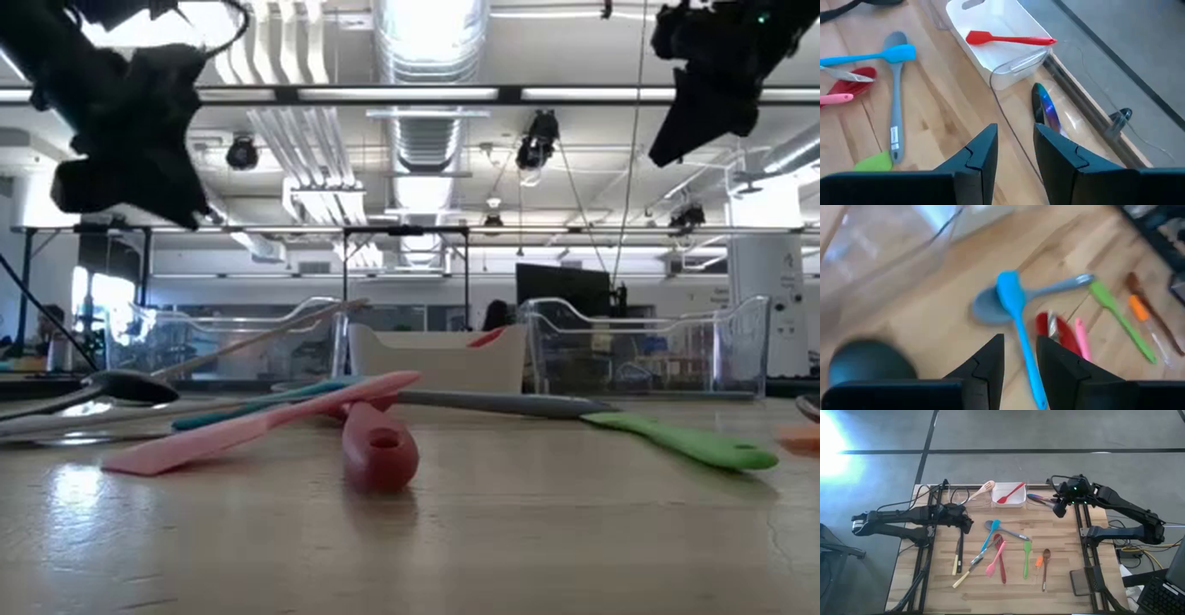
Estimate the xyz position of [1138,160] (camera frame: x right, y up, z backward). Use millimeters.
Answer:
(239, -104, -322)

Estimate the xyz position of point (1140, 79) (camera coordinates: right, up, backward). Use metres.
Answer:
(1.109, 0.167, -1.465)

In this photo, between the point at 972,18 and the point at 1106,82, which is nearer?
the point at 972,18

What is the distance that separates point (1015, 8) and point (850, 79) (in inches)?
13.92

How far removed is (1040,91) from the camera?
0.377 meters

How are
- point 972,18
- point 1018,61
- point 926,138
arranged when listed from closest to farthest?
point 1018,61, point 926,138, point 972,18

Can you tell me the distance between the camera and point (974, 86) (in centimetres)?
38.3

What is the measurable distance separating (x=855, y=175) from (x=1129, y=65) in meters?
1.859

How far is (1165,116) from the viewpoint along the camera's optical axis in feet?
4.426

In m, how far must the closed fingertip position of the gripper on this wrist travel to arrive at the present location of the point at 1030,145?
0.245

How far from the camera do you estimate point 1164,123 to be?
1322 millimetres

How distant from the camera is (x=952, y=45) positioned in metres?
0.421

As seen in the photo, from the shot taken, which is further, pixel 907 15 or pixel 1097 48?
pixel 1097 48

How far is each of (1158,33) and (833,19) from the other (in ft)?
7.419

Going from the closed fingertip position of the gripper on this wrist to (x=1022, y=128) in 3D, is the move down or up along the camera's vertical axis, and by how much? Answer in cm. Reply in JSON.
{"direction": "down", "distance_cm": 3.5}

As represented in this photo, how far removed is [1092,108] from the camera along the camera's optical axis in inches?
14.23

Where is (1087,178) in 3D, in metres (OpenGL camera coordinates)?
(0.025, -0.023, -0.054)

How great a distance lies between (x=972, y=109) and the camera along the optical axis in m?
0.363

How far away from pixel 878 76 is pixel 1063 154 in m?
0.418

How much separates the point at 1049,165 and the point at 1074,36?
173.5 centimetres

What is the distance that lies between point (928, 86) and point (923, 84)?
0.43 inches

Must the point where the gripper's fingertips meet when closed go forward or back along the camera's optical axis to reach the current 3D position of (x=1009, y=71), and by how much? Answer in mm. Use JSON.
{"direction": "forward", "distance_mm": 194}

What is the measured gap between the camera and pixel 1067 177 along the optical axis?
66mm

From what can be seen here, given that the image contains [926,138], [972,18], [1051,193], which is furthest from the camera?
[972,18]

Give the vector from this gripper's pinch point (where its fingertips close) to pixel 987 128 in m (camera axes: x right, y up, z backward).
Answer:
(-0.018, 0.004, 0.013)

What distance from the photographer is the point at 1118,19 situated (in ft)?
5.667

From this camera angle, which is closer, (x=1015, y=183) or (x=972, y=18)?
(x=1015, y=183)
